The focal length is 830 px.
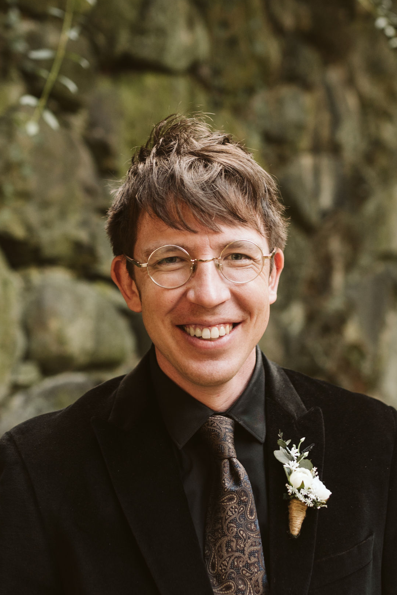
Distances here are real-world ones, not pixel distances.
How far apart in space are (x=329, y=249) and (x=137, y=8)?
147 centimetres

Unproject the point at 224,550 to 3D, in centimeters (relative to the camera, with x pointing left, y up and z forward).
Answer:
(-4, -38, 125)

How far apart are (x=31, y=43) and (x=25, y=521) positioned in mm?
1660

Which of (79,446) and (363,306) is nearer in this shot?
(79,446)

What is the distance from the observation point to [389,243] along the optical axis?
4.14m

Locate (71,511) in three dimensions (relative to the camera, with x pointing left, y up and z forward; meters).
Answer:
(0.19, -0.32, 1.26)

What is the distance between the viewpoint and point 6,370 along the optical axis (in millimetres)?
2432

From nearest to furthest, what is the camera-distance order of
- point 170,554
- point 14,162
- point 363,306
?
point 170,554 < point 14,162 < point 363,306

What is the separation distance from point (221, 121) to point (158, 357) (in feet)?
6.42

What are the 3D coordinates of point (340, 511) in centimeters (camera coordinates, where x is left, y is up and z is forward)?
(-22, -34, 131)

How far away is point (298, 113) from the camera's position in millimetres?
3568

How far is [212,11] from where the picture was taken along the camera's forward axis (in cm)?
314

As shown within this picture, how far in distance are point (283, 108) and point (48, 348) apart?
62.5 inches

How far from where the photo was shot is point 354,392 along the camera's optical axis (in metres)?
1.38

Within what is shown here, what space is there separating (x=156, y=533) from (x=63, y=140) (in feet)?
5.32

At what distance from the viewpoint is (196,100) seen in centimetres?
306

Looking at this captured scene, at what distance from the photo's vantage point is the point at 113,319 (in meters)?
2.75

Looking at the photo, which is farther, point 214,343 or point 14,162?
point 14,162

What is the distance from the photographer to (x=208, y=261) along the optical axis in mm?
1240

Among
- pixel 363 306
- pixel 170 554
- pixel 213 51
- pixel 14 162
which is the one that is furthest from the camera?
pixel 363 306

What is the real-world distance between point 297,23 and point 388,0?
45 cm

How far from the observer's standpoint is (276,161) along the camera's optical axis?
347 centimetres

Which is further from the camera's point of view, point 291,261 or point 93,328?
point 291,261
